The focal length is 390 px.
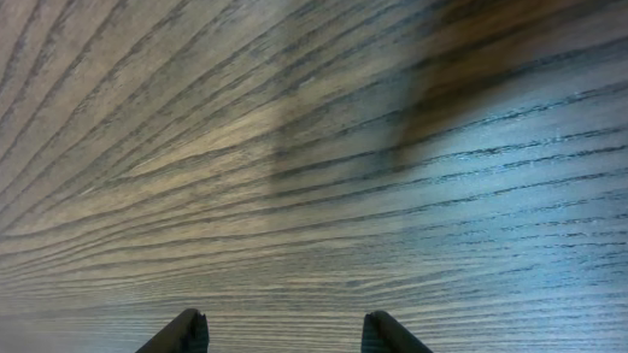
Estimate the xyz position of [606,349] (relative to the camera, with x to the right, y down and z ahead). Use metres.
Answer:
(0.091, 0.054, 0.127)

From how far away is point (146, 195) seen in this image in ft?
0.477

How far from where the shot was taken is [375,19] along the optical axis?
82 millimetres

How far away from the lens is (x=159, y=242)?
0.166 m

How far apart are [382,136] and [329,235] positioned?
1.73 inches

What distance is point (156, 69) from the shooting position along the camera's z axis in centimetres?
10.5

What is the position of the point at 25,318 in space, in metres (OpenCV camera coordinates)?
(-0.261, 0.129, 0.329)

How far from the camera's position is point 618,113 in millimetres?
81

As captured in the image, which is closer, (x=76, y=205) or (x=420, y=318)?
(x=420, y=318)

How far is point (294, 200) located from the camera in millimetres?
124

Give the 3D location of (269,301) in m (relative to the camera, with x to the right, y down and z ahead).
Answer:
(-0.020, 0.055, 0.170)

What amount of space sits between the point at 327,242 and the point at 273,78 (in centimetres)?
6.0

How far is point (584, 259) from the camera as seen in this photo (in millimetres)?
107

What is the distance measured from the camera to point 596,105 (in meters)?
0.081

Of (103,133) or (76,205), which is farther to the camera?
(76,205)

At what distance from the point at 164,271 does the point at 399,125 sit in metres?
0.140

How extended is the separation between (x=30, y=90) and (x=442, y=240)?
0.143m

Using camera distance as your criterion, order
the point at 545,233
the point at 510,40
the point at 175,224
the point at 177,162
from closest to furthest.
the point at 510,40, the point at 545,233, the point at 177,162, the point at 175,224

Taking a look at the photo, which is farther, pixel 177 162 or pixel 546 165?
pixel 177 162

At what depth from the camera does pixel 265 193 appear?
125 millimetres

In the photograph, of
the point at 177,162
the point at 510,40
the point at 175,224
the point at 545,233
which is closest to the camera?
the point at 510,40

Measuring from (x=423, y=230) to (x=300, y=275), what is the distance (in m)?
0.055

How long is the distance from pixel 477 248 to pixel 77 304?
263 mm
